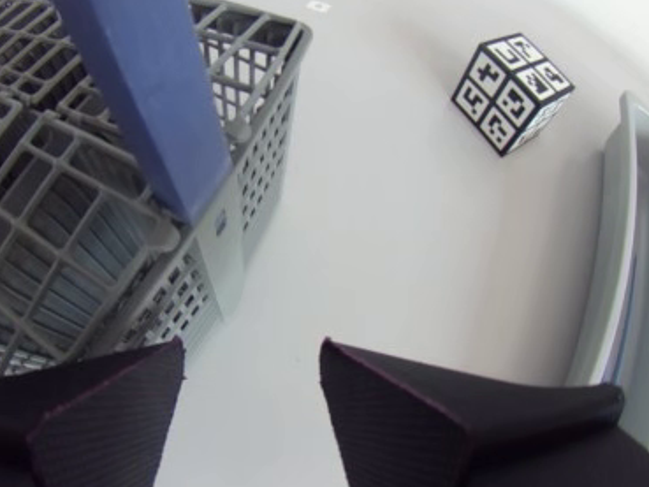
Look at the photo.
**Pixel (122, 87) and pixel (482, 387): distance? Measure in inches.**
3.3 in

**Report the depth value at pixel (363, 486). Measure in inches.**
3.5 in

**Camera-to-pixel (407, 421) range? Measure in inches.**
2.8 in

**Is the gap between the camera and pixel (361, 180) smaller than 4 in?**
No

**How far is pixel (338, 127) away from pixel (407, 421)? Measure in inches.**
8.6 in

